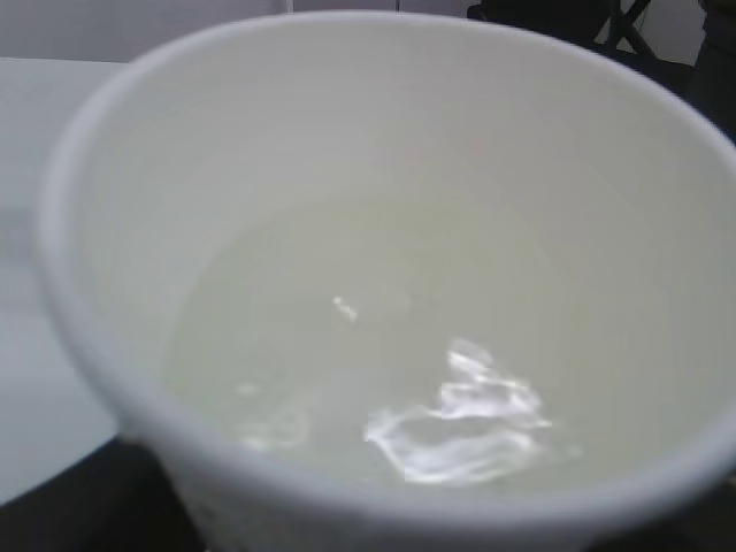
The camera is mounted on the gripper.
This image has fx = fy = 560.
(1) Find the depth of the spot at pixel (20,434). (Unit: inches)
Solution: Its depth is about 9.0 inches.
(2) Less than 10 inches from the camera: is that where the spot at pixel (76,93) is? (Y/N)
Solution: N
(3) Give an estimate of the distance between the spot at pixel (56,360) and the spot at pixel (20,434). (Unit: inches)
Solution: About 1.6 inches.
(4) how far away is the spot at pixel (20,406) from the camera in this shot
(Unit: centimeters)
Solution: Close to 23.8 centimeters.
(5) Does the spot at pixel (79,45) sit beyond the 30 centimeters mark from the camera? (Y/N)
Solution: Y
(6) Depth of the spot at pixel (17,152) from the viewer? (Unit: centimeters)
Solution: The depth is 41.5 centimeters.
